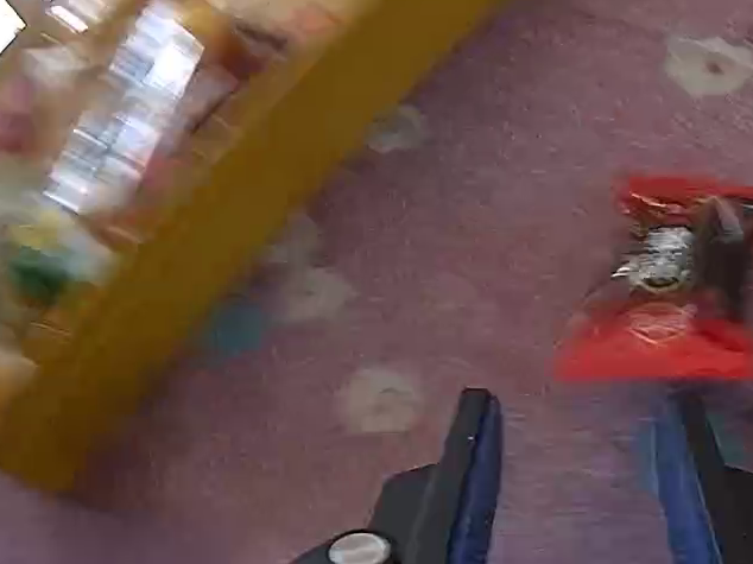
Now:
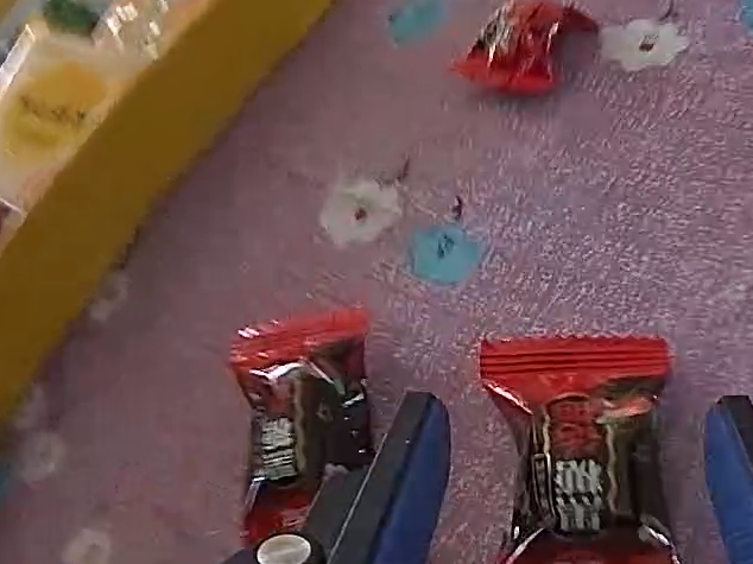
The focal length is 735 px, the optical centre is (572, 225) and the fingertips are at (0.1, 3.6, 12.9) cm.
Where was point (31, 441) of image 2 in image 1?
[294, 278]
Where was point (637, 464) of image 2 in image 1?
out of view
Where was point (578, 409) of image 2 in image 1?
out of view
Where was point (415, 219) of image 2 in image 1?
out of view
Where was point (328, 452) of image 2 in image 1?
[717, 291]
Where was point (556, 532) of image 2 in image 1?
out of view
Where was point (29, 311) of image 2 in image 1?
[306, 140]
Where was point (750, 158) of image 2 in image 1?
out of view
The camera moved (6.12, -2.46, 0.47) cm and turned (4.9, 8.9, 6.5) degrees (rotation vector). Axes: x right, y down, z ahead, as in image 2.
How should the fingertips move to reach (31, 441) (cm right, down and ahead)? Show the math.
Match in image 1: (294, 278)
Lens distortion: too large to triangulate
Depth by eye ≈ 16.8 cm
Right of the camera ≈ -16.1 cm
Down from the camera ≈ 6.4 cm
Offset = (right, down, depth) − fingertips = (-16.1, 6.4, 16.8) − (0.1, 3.6, 12.9) = (-16.2, 2.8, 3.9) cm
Would the fingertips close on that exact spot? no
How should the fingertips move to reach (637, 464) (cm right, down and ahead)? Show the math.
Match in image 1: out of view, so can't triangulate
Depth by eye ≈ 12.6 cm
Right of the camera ≈ 1.2 cm
Down from the camera ≈ 4.3 cm
Offset = (right, down, depth) − fingertips = (1.2, 4.3, 12.6) − (0.1, 3.6, 12.9) = (1.1, 0.7, -0.3) cm
Would the fingertips close on that exact spot? yes
